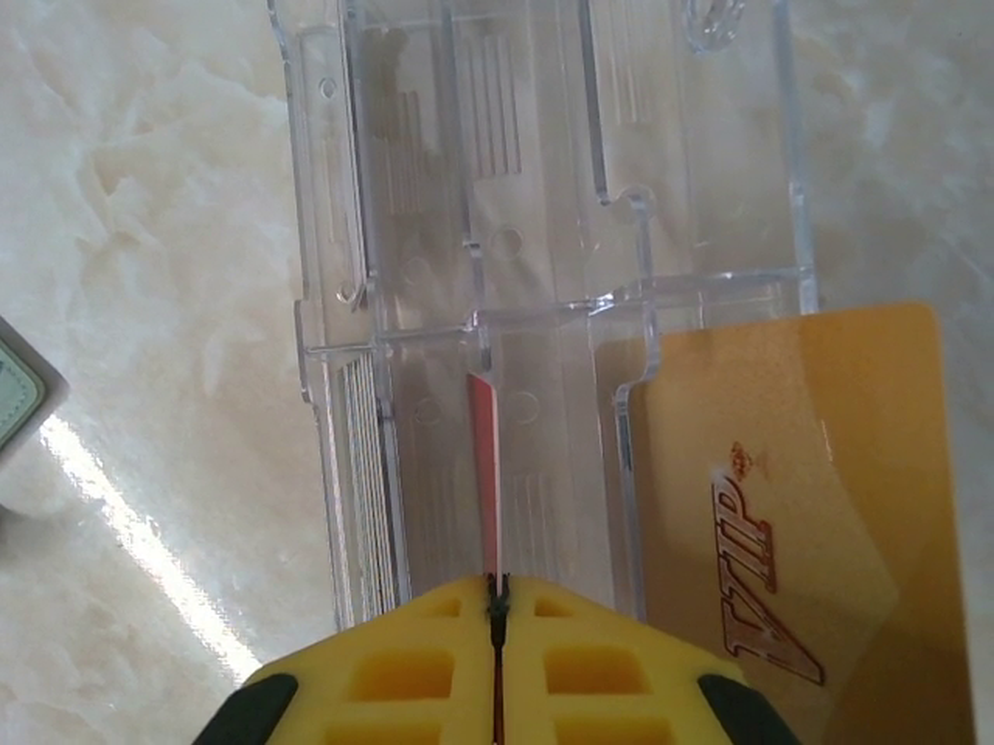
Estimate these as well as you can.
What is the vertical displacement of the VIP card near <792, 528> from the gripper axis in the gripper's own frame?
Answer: Up 18 millimetres
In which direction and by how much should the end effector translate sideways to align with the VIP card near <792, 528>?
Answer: Right 40 millimetres
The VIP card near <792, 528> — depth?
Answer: 83 millimetres
